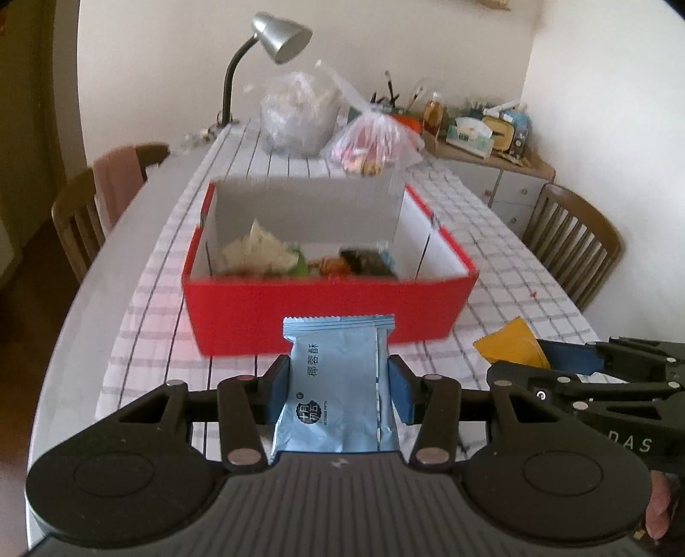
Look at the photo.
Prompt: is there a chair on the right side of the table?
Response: Yes, a wooden one.

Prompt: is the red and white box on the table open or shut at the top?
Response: Open at the top.

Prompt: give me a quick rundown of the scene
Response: A gripper is holding a pale blue packet in front of a table with a checked cloth. An open red and white box with some items in it sits on the table, with plastic bags and a lamp behind it. There are wooden chairs on both sides, and another black gripper on the right is holding something orange-yellow.

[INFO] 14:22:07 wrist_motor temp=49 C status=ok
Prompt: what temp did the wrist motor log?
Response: The wrist motor logged 49 C.

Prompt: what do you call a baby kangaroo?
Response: A baby kangaroo is called a joey.

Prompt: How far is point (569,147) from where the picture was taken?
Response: about 36.2 inches

